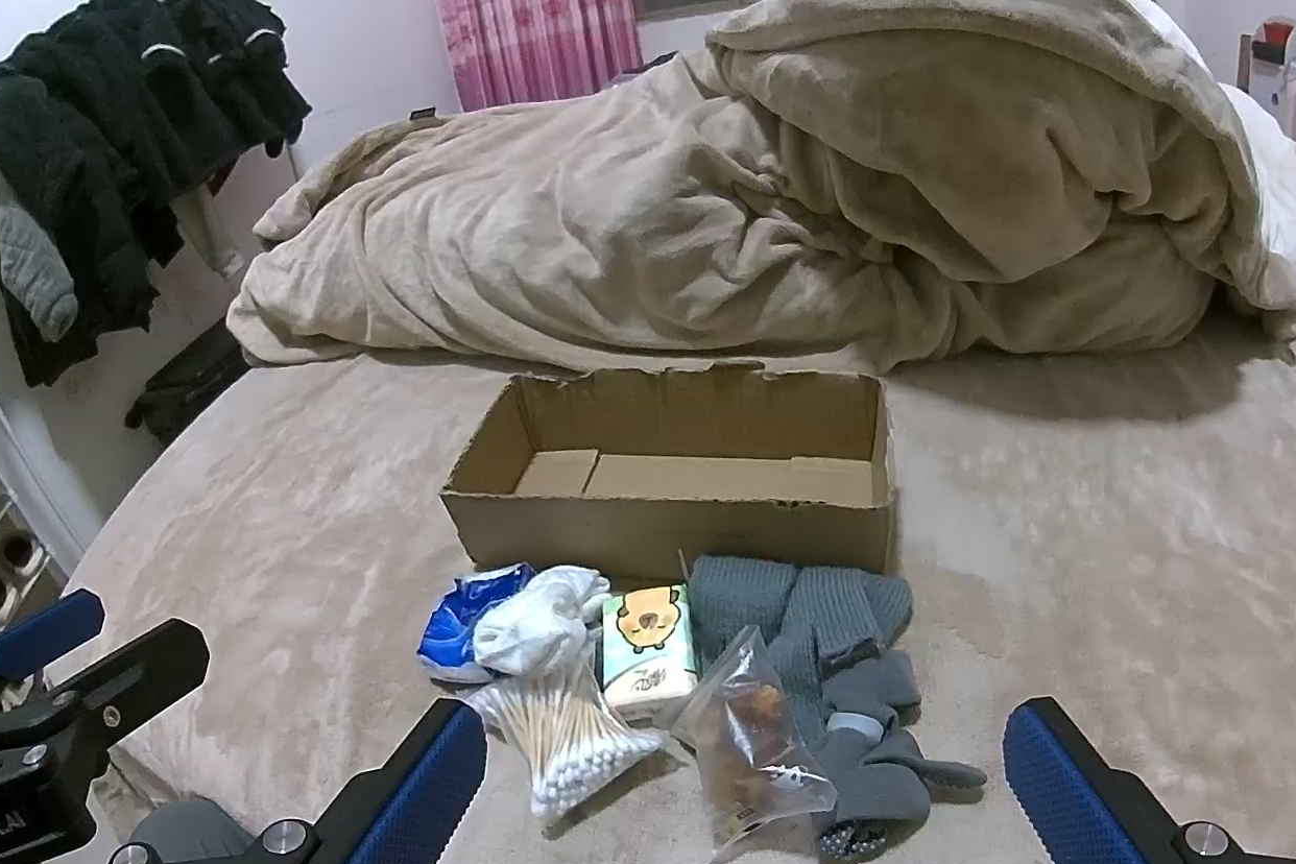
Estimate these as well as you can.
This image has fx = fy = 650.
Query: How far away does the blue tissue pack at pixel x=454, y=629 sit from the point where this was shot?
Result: 13.0 in.
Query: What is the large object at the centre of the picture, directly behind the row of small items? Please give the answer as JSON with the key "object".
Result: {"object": "open cardboard box"}
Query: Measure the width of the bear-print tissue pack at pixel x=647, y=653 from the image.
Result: 1.8 in.
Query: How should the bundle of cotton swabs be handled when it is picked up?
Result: Grip the bundle gently around the sticks so that the swabs neither bend nor spill, and avoid touching the cotton tips.
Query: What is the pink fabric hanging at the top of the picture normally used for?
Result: Covering a window
